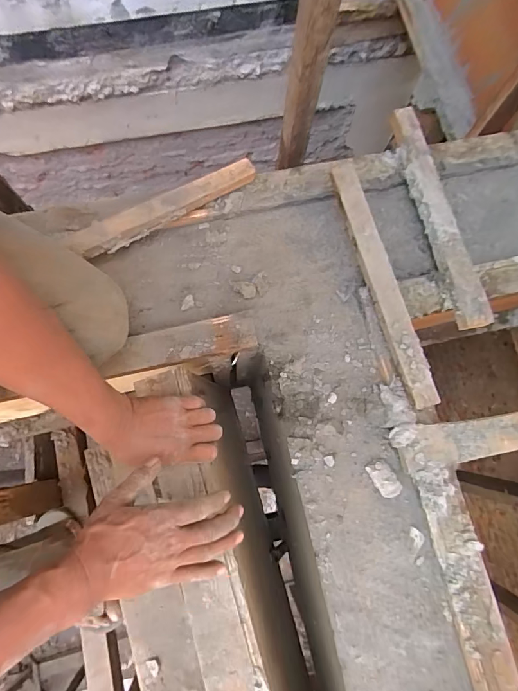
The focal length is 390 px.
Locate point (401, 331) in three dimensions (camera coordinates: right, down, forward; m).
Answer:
(0.185, -0.018, 0.514)

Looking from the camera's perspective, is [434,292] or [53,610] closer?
[53,610]

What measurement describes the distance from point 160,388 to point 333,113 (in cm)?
156.0

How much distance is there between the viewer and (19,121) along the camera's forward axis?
1447 mm

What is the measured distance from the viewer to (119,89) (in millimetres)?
1351

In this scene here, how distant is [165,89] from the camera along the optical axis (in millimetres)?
1399

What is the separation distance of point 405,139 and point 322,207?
6.27 inches

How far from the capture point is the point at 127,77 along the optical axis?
1.320 m

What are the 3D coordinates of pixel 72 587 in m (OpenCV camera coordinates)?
(-0.162, 0.210, 0.334)

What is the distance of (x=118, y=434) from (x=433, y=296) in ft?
1.482

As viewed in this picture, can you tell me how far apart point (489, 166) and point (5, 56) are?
4.465 feet

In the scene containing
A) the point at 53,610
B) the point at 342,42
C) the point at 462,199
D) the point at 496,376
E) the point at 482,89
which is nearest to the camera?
the point at 53,610

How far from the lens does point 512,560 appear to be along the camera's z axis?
1608mm

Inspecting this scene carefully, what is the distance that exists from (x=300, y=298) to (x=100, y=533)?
37.8cm

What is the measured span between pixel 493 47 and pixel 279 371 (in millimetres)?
976

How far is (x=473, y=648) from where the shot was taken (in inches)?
18.04

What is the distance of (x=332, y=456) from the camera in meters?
0.508

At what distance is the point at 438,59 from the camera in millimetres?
1100

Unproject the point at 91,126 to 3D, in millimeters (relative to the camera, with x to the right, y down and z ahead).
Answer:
(-638, -833, 1513)

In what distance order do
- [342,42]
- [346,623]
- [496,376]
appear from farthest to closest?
[496,376] → [342,42] → [346,623]

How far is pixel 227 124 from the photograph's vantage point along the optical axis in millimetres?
1597

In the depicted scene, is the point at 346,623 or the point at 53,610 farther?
the point at 346,623

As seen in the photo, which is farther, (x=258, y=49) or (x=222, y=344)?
(x=258, y=49)
